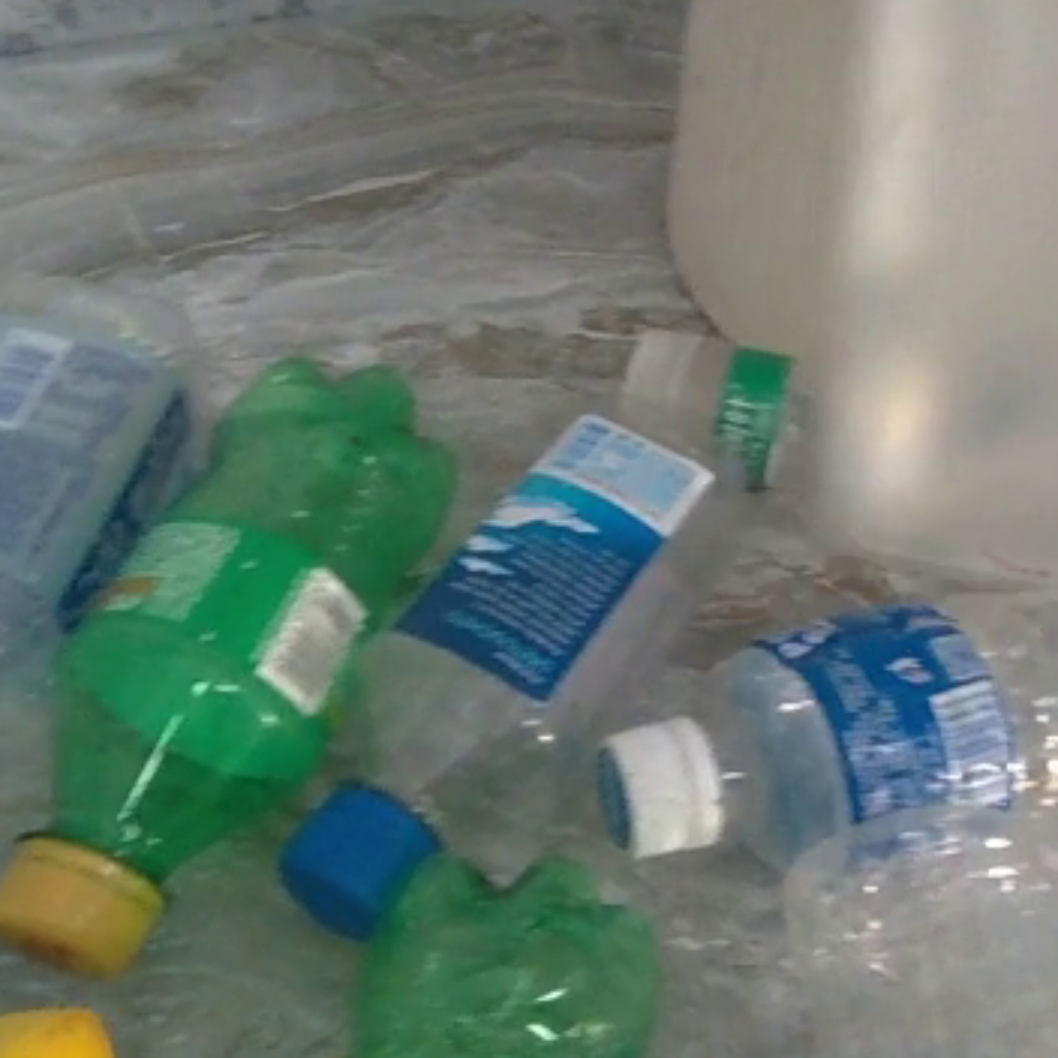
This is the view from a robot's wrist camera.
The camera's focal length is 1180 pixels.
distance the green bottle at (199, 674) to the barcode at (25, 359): 10.5 centimeters
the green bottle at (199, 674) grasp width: 5.7 centimeters
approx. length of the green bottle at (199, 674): 15.8 centimeters
